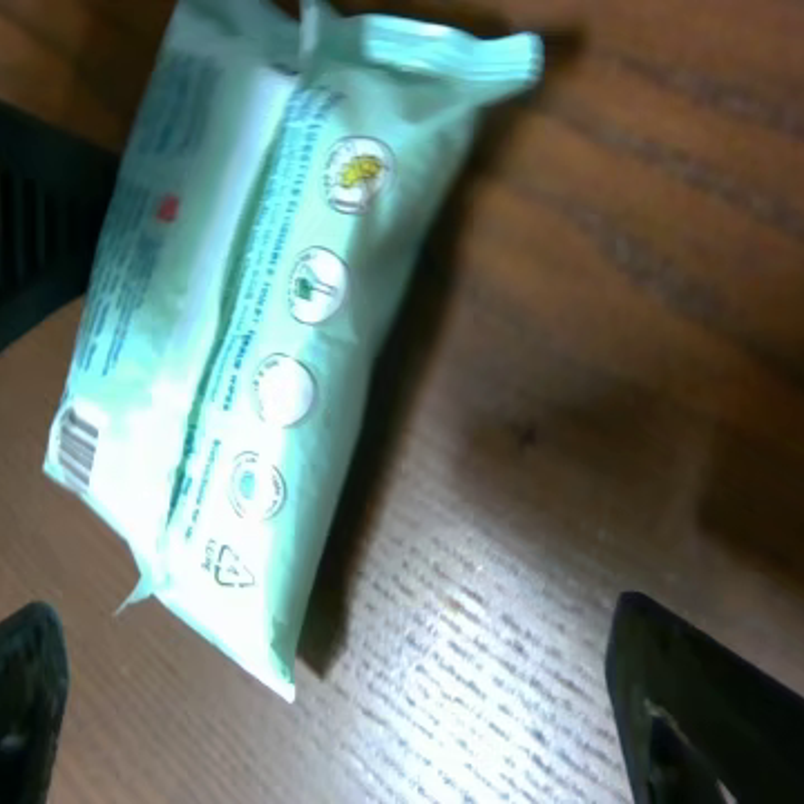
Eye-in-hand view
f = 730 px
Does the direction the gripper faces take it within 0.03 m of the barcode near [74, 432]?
No.
